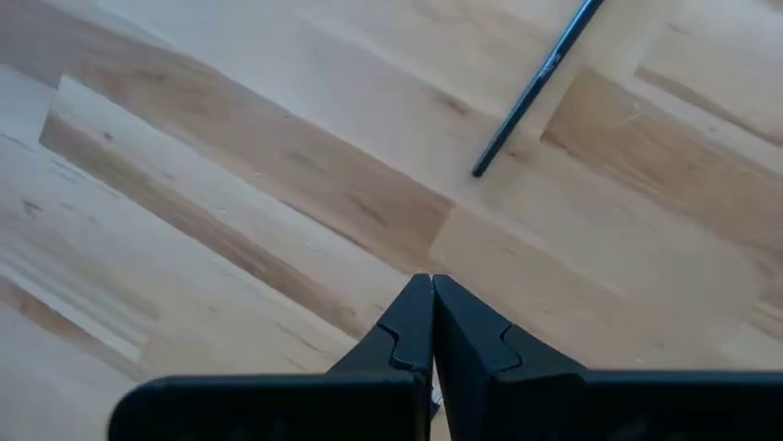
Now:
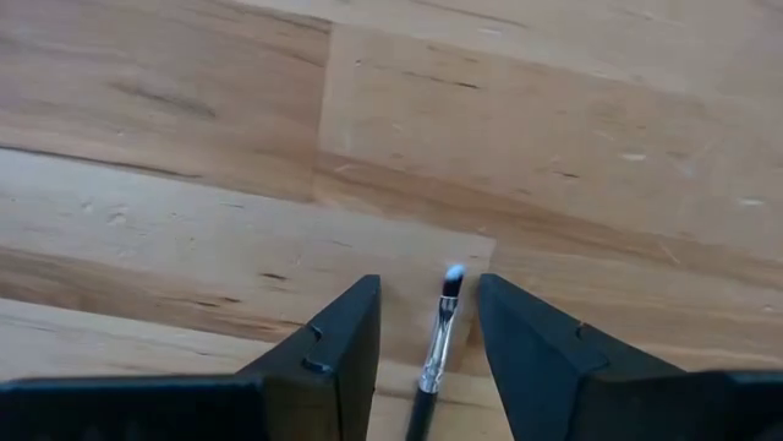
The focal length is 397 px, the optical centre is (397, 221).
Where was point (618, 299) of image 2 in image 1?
hidden
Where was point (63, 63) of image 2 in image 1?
[332, 181]
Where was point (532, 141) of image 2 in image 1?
[532, 287]
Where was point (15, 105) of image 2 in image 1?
[302, 190]
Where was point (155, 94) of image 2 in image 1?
[364, 206]
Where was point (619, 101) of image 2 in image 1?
[581, 283]
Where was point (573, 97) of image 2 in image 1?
[557, 273]
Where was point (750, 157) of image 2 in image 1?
[646, 335]
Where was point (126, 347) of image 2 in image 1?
[288, 317]
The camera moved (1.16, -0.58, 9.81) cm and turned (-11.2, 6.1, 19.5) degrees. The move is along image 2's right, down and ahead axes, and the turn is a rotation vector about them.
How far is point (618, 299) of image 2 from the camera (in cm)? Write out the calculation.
Match in image 1: hidden, so can't triangulate
Depth ≈ 11.1 cm
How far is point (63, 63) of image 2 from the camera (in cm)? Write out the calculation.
Match in image 1: (332, 181)
Lens distortion: small
With the camera's turn undone = (332, 181) rotated by (11.2, -6.1, -19.5) degrees = (261, 133)
Shift in x = 261 − 63 = 198 px
Pixels from centre = 261 − 397 = -136 px
Depth = (focal length × move right − pixels from centre × move ahead) / shift = (397 × 1.16 − (-136) × 9.81) / 198 = (460.52 − (-1334.16)) / 198 = 1794.68 / 198 = 9.1 cm
